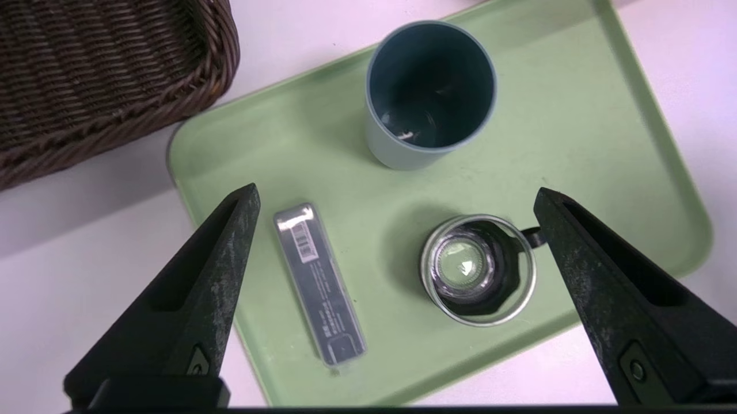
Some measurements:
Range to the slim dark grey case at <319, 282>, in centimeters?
Estimated at 27.8 cm.
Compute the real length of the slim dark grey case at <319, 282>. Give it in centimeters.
12.2 cm or so.
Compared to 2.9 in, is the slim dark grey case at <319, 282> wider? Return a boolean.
False
